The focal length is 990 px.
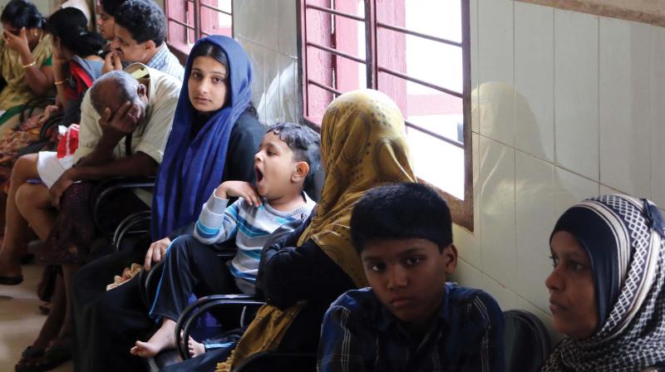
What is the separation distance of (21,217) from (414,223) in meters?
3.54

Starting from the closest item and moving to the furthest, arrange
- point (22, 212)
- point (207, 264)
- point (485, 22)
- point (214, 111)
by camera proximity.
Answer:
point (485, 22)
point (207, 264)
point (214, 111)
point (22, 212)

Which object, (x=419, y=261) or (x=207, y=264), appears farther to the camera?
(x=207, y=264)

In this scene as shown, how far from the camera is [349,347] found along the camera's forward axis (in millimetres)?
2061

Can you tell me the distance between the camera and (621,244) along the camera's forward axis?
165 centimetres

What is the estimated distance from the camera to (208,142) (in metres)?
3.84

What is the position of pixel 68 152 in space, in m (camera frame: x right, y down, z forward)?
(-1.27, -0.16, 4.76)

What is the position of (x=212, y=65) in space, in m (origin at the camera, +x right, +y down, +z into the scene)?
(-0.47, -0.47, 3.85)

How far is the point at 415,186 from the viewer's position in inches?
86.5

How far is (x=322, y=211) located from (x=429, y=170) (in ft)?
1.95

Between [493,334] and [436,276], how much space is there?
185 millimetres

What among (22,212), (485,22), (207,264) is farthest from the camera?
(22,212)

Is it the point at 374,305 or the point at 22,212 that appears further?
the point at 22,212

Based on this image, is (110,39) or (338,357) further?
(110,39)

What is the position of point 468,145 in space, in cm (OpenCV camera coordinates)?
(36, -11, 266)

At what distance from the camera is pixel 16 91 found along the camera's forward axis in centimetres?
704

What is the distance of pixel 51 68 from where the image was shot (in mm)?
6969

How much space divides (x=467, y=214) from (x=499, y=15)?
0.58 meters

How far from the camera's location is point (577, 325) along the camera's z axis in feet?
5.66

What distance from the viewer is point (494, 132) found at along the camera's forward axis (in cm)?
249

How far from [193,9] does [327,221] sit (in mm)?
4146

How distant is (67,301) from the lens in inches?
176

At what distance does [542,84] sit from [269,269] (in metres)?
0.88
